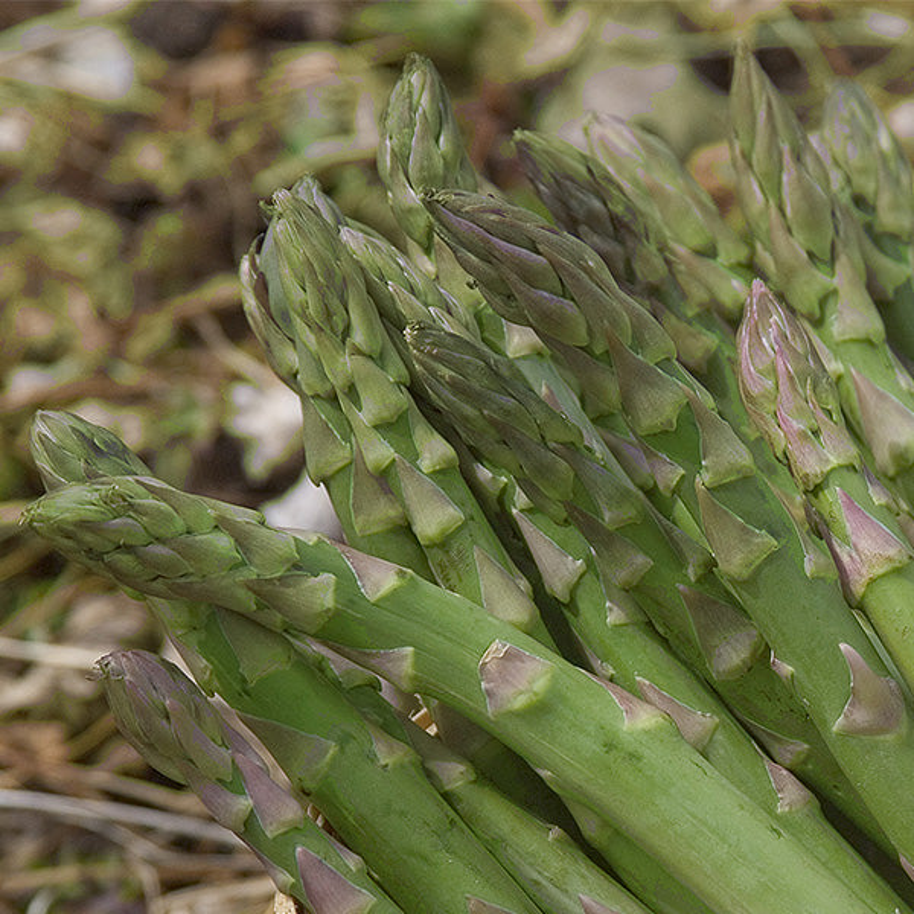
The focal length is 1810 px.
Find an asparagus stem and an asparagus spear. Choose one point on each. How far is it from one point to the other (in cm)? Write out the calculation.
Asparagus stem: at (611, 572), depth ~ 28.0 cm
Asparagus spear: at (387, 409), depth ~ 29.0 cm
Offset in the image plane ~ 4.3 cm
Depth offset = 29.0 - 28.0 = 1.0 cm
Straight-line distance = sqrt(offset in the image plane**2 + depth offset**2) = sqrt(4.3**2 + 1.0**2) = 4.4 cm
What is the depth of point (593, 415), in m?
0.288
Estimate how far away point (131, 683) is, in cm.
27.3
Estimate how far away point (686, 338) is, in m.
0.308
